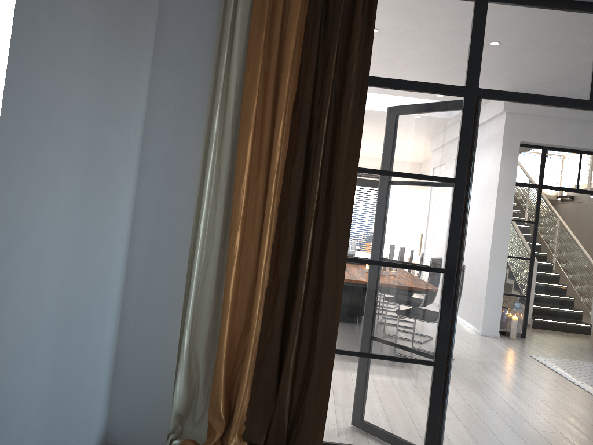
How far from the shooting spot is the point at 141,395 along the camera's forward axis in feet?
8.90

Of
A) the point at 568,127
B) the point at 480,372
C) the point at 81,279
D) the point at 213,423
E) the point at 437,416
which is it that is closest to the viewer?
the point at 81,279

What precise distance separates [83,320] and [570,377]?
489 cm

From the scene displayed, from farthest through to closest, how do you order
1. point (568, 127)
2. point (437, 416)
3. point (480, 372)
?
1. point (568, 127)
2. point (480, 372)
3. point (437, 416)

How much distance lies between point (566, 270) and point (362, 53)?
813 cm

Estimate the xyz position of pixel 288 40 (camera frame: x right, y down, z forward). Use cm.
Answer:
(-4, -86, 262)

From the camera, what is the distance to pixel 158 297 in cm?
272

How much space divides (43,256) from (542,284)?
8919 mm

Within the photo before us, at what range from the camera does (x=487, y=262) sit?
23.3 feet

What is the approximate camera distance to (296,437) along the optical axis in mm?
2477

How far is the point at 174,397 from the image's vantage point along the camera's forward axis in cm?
256

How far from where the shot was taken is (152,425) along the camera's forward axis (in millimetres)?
2706

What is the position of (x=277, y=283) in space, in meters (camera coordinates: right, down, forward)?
(-0.10, 0.37, 2.60)

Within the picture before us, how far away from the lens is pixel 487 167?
7533mm

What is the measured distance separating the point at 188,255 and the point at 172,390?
0.72 metres

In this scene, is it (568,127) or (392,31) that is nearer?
(392,31)

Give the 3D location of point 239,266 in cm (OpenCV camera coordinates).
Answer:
(-29, 29, 261)

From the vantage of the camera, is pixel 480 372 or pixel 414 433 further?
pixel 480 372

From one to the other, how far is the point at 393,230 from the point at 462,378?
257 cm

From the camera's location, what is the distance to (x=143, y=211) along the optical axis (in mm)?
2730

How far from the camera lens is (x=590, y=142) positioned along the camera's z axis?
701cm

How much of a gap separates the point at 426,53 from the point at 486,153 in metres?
5.18

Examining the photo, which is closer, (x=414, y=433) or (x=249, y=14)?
(x=249, y=14)
